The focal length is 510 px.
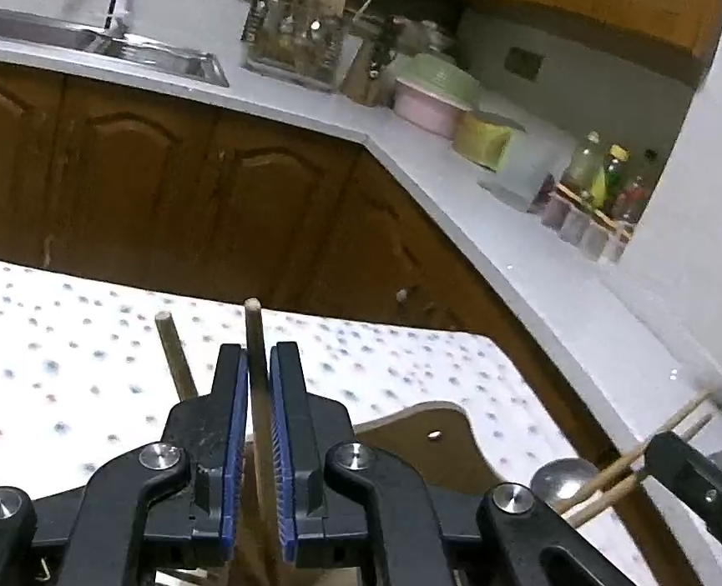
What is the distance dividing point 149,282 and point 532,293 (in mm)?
951

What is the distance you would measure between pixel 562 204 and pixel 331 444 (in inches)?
42.88

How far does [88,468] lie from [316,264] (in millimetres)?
1093

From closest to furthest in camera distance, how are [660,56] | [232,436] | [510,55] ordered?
[232,436] < [660,56] < [510,55]

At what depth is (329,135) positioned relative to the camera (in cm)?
117.4

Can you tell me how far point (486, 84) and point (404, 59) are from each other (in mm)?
309

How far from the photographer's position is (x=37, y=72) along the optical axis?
852 mm

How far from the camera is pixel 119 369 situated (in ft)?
1.216

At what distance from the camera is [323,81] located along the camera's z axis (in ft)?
4.761

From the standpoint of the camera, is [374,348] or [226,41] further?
[226,41]

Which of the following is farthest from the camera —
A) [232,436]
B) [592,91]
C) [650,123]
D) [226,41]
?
[226,41]

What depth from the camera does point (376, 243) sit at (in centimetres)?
110.8

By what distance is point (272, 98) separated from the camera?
117.4 cm

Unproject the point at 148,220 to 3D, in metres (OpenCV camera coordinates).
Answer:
(-0.505, -0.169, 1.145)

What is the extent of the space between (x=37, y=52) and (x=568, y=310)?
111.5 cm

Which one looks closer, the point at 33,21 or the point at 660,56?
the point at 660,56

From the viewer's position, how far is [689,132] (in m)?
0.762

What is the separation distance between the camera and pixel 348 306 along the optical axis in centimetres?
117.1

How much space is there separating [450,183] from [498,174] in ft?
0.403

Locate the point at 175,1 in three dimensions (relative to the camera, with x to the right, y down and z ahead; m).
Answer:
(-0.529, -0.877, 1.293)

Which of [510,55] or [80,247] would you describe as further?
[510,55]

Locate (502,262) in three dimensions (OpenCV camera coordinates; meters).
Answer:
(0.222, -0.042, 0.783)

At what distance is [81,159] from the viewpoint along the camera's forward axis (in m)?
1.000
